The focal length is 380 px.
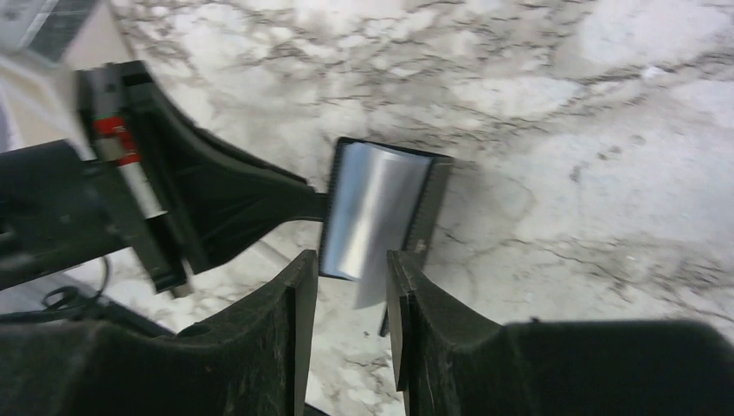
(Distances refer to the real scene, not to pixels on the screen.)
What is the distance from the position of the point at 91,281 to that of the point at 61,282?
0.202ft

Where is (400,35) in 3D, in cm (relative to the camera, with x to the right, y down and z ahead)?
(2.2, -12.3, 26.4)

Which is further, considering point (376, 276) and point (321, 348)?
point (321, 348)

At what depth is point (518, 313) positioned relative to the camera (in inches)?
10.01

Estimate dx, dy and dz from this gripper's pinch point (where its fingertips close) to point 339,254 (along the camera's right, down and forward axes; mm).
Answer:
(-14, 12, 108)

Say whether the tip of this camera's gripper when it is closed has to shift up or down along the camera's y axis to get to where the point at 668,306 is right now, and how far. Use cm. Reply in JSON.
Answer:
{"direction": "down", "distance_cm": 3.8}

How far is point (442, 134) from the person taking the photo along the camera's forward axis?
260mm

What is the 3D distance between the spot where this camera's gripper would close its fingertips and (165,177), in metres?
0.09

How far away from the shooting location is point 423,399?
72mm

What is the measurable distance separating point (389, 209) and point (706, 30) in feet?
0.63

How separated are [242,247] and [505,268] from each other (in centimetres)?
17.1

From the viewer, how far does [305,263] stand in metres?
0.12

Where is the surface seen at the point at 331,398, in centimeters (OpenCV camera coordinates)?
(-3.5, 16.8, 33.5)

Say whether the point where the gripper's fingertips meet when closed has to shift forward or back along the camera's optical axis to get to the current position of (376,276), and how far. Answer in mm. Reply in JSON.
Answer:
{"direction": "forward", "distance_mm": 96}

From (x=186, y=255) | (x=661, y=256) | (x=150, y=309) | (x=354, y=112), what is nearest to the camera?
(x=186, y=255)

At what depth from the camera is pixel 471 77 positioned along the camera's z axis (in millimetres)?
247

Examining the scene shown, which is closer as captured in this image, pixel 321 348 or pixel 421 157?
pixel 421 157

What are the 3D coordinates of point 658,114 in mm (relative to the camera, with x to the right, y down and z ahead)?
(161, -53, 207)

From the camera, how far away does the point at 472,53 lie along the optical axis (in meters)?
0.24

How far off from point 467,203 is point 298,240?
0.15 meters

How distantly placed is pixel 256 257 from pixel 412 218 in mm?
175

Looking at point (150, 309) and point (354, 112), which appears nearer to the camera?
point (354, 112)

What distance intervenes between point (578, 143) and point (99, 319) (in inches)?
21.42

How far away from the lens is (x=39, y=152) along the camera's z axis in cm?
15.6

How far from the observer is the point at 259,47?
31.8 centimetres

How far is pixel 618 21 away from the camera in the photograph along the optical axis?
0.686ft

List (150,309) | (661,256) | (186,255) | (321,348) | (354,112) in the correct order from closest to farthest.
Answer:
(186,255) < (661,256) < (354,112) < (321,348) < (150,309)
